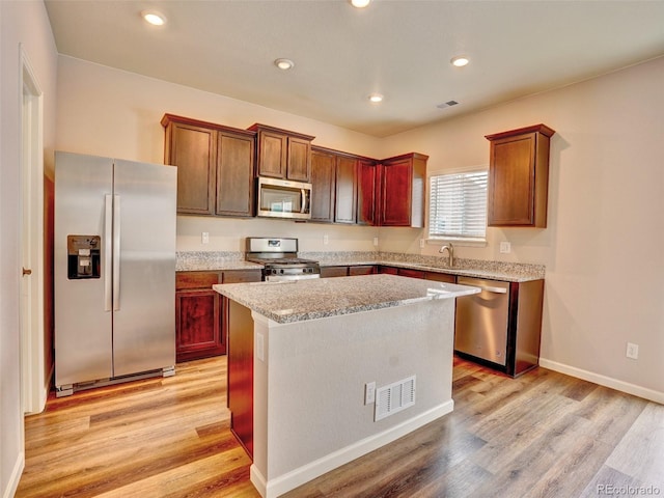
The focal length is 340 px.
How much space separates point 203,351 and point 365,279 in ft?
6.33

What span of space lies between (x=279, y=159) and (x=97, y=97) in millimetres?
1836

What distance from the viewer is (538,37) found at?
2584 mm

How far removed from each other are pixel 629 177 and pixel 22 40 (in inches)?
175

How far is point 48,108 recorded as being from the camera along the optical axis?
108 inches

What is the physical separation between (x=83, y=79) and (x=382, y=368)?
145 inches

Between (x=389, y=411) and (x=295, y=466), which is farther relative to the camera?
(x=389, y=411)

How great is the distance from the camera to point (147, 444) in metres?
2.07

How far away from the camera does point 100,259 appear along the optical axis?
8.82ft

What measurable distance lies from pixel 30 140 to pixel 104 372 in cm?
181

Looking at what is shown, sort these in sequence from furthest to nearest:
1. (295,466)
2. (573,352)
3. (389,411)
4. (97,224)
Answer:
(573,352) > (97,224) > (389,411) > (295,466)

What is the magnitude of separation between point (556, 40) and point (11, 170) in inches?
142

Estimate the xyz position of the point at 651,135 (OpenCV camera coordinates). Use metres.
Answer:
(2.66, -0.95, 2.87)

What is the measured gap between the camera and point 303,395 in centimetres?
176

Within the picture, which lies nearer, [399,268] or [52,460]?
[52,460]

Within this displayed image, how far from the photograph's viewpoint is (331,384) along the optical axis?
73.1 inches

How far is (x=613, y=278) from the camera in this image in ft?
10.1

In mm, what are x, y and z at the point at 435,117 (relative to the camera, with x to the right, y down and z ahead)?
(1331, -1692, 4430)

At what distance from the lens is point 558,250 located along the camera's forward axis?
3.41 m

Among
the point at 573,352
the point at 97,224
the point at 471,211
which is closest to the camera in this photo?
the point at 97,224

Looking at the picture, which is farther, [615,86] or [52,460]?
[615,86]

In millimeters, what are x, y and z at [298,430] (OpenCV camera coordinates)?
(-172, 922, 1751)

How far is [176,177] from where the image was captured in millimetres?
3209
